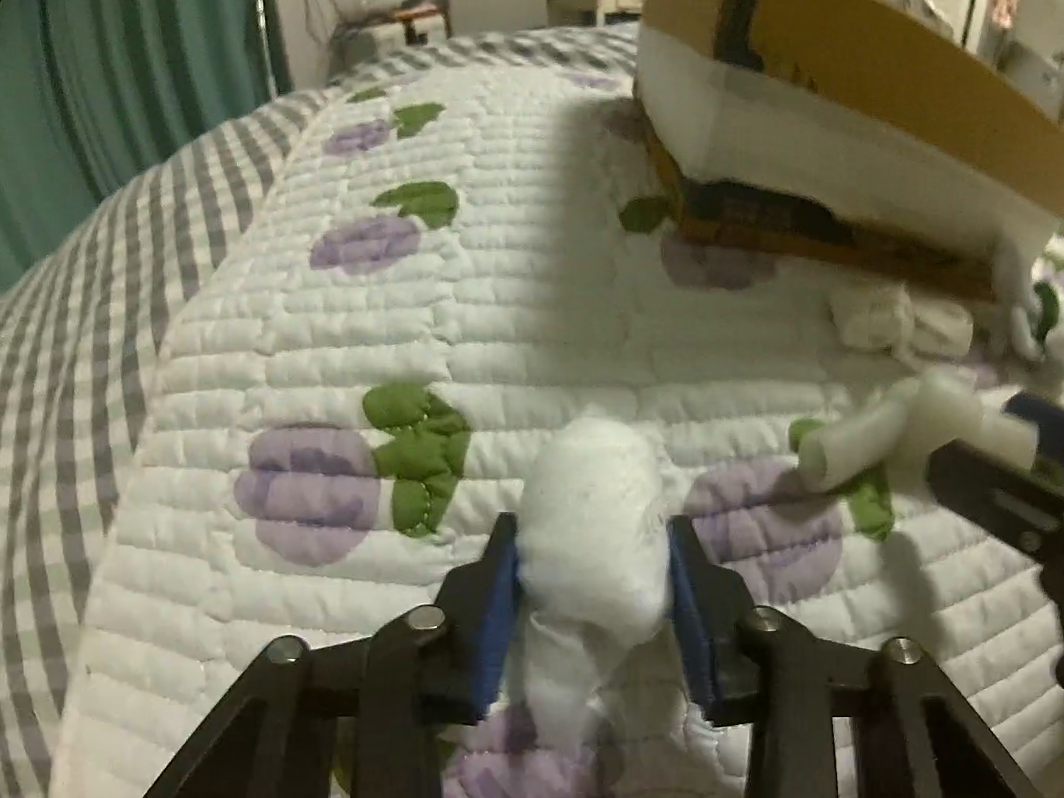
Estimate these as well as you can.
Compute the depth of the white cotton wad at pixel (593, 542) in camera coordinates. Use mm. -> 94 millimetres
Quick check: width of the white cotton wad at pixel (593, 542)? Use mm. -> 31 millimetres
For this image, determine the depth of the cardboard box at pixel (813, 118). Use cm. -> 12.1 centimetres
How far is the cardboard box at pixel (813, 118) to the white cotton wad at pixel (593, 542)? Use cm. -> 14.2 centimetres
